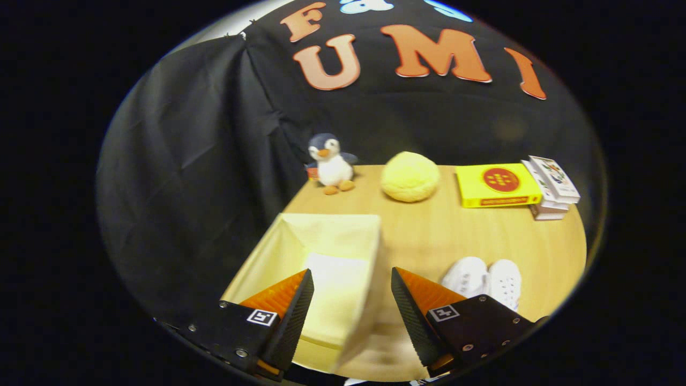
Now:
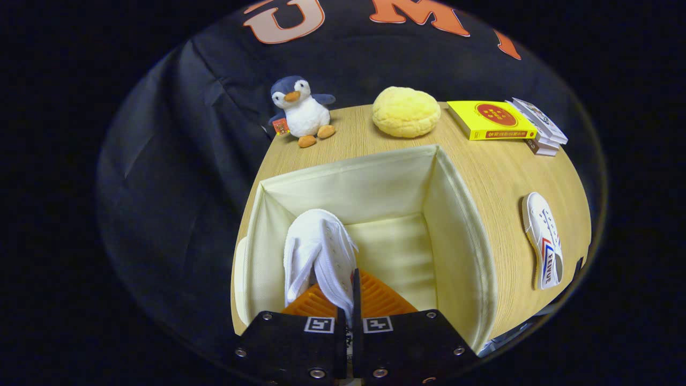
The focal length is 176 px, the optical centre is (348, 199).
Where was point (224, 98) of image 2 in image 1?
[278, 131]
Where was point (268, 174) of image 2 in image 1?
[294, 208]
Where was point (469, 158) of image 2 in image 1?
[453, 226]
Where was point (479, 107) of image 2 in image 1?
[485, 172]
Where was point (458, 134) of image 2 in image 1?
[454, 200]
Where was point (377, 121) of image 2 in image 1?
[381, 185]
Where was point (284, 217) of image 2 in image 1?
[284, 239]
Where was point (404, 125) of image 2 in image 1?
[401, 191]
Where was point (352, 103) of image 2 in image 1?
[381, 161]
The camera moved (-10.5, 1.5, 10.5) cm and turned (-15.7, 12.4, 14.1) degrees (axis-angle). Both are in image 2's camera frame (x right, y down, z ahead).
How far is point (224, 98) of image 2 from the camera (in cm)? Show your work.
Match in image 1: (278, 131)
Lens distortion: too large to triangulate
Depth by eye ≈ 47.0 cm
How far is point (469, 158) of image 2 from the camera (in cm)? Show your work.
Match in image 1: (453, 226)
Lens distortion: too large to triangulate
Depth by eye ≈ 32.5 cm
